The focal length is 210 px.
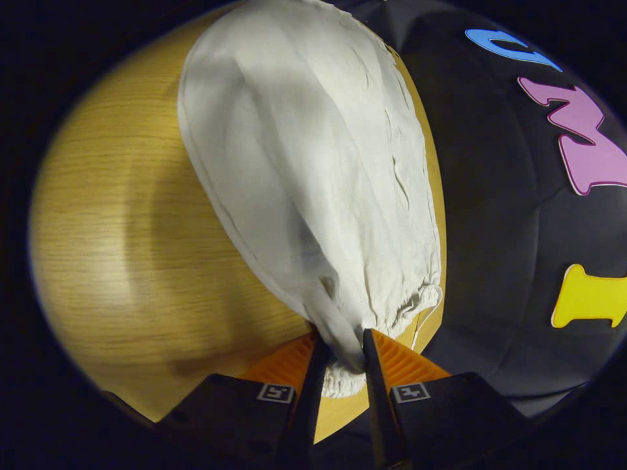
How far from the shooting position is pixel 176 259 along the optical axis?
0.077m

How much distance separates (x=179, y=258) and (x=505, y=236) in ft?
1.880

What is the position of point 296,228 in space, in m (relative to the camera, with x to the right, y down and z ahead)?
(-0.009, -0.004, 0.112)

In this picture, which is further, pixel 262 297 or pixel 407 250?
pixel 407 250

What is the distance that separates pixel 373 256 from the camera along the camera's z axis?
15.5 cm

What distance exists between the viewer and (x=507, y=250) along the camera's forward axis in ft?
1.099

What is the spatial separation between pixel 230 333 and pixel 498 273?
55.9cm

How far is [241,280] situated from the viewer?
0.098 meters

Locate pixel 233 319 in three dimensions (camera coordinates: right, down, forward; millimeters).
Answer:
(-42, 47, 92)

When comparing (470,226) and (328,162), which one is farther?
(470,226)

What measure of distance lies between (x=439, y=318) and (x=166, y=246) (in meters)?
0.598

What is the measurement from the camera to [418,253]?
0.799 feet

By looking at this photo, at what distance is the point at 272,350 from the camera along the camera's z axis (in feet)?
0.338

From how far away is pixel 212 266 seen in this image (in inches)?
3.51

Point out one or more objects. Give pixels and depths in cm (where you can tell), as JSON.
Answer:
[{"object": "table", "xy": [117, 228]}, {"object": "gathered waist", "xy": [407, 307], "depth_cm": 19.3}]

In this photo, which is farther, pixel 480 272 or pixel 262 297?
pixel 480 272

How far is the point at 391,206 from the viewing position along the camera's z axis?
0.643ft

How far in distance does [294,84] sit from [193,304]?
15.6cm
